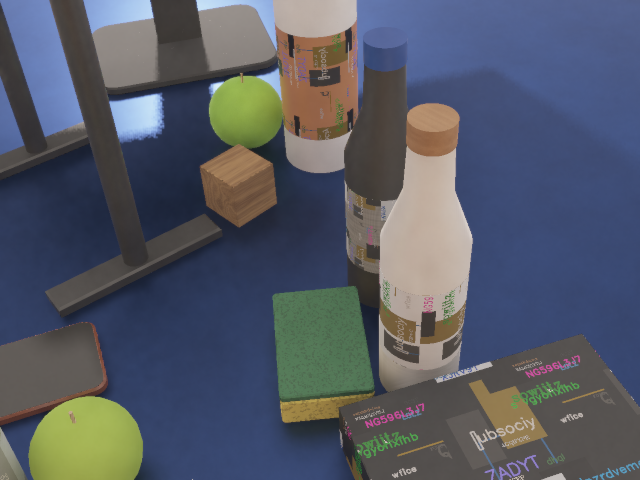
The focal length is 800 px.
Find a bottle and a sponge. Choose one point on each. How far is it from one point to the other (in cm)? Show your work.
Bottle: at (424, 258), depth ≈ 49.6 cm
Sponge: at (320, 353), depth ≈ 59.1 cm
Gap across the image ≈ 9.7 cm
Depth gap = 59.1 - 49.6 = 9.5 cm
Straight-line distance = √(gap across the image² + depth gap²) = √(9.7² + 9.5²) = 13.6 cm
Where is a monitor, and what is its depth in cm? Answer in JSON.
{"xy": [182, 46], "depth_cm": 100.0}
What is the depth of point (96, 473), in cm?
50.0
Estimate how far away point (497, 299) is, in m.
0.67
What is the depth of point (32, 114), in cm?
80.9
